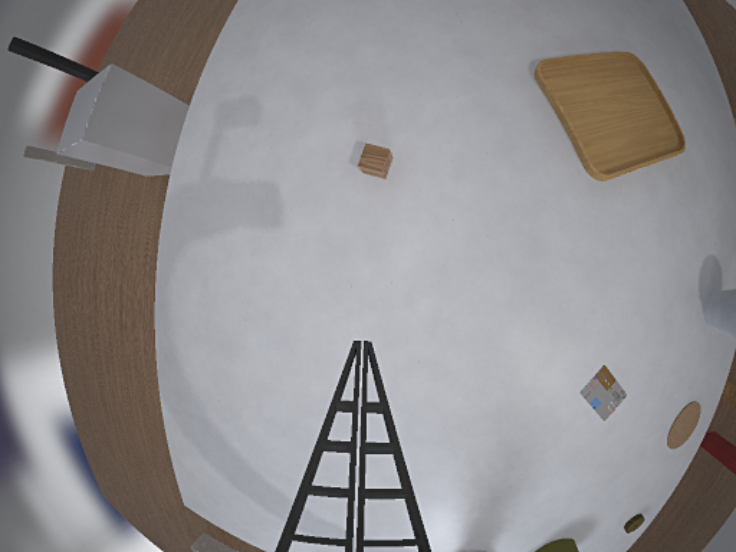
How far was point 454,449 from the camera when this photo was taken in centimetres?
34.3

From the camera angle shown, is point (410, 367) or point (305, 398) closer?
point (410, 367)

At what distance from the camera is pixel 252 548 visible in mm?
1453

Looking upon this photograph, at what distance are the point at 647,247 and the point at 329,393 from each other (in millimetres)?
511

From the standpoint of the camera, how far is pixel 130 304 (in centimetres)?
152.0

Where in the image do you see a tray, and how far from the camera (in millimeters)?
(611,111), 267 millimeters

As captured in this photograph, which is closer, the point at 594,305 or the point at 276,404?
the point at 594,305

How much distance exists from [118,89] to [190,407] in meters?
1.346

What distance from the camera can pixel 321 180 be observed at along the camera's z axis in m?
0.367

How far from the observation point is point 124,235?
1515 millimetres

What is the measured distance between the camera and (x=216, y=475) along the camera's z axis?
0.447m

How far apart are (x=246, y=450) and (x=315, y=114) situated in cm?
57.2

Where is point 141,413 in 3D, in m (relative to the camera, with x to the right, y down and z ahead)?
(-1.794, 1.088, 1.585)

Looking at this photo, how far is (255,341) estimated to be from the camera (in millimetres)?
400

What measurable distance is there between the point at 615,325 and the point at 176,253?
0.708 metres

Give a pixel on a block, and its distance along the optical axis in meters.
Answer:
(375,161), 0.319 meters

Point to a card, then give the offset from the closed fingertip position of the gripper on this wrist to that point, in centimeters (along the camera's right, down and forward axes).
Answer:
[604, 393], offset (34.6, 14.2, 17.5)

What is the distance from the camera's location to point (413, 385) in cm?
35.2

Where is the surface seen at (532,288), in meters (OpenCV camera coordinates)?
(0.204, 0.015, 0.316)

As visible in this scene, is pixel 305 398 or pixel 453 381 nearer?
pixel 453 381
